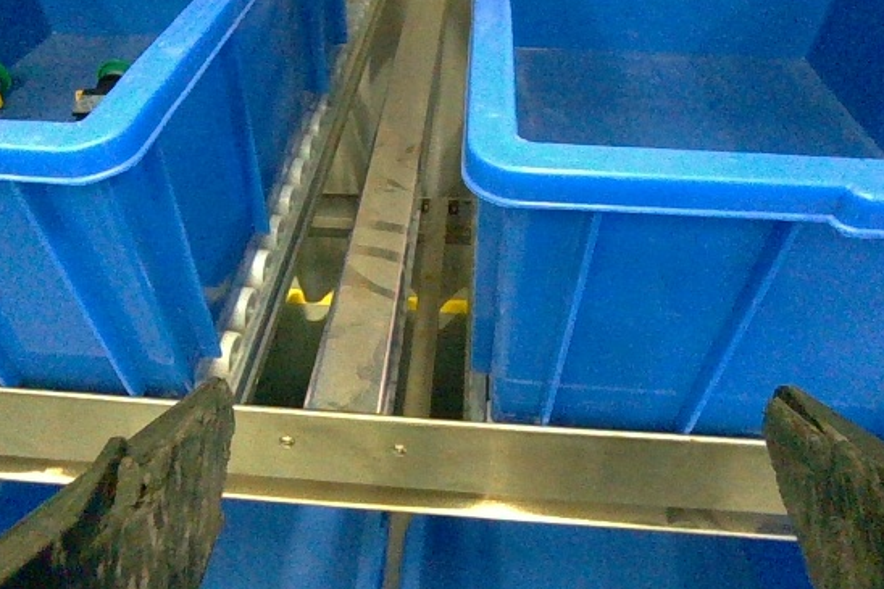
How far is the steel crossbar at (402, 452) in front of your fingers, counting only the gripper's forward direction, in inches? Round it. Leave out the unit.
5

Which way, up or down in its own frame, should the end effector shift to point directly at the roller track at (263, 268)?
down

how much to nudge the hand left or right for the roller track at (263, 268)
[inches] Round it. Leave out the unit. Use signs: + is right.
-4

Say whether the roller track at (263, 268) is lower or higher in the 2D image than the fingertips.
higher

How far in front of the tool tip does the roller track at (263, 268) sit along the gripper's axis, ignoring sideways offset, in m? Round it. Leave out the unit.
0.26

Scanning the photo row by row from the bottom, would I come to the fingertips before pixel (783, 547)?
no

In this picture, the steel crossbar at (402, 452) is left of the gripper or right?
left

